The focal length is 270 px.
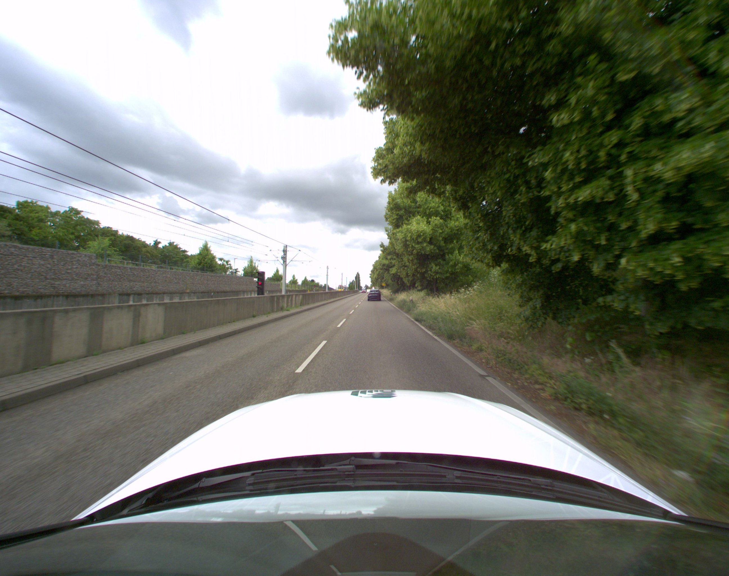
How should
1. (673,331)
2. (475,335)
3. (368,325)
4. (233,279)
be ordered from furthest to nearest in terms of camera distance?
(233,279), (368,325), (475,335), (673,331)

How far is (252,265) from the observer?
172 ft

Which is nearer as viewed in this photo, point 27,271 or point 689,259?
point 689,259

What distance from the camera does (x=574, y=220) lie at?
138 inches

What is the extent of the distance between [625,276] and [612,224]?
25.6 inches

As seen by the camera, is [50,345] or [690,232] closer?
[690,232]

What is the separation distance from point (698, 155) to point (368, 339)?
7247 millimetres

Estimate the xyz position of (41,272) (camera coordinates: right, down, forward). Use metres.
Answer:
(-15.21, -0.64, 12.64)

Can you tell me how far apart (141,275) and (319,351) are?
59.7 ft

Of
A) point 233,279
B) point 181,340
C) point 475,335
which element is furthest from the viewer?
point 233,279

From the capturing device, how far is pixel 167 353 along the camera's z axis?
21.1 feet

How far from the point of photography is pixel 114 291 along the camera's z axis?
633 inches

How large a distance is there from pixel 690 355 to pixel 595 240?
2303 mm

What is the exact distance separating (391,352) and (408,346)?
0.90 m

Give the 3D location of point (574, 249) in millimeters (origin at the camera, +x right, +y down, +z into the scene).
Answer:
(2647, -468, 3531)

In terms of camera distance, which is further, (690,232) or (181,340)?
(181,340)

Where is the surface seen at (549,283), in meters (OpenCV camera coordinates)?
(3.88, -0.07, 5.88)

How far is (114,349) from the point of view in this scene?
20.2ft

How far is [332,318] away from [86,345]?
9689 millimetres

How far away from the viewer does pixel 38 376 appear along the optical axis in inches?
173

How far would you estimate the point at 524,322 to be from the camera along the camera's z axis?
6289 mm

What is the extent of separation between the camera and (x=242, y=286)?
105 ft

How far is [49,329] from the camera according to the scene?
16.1ft
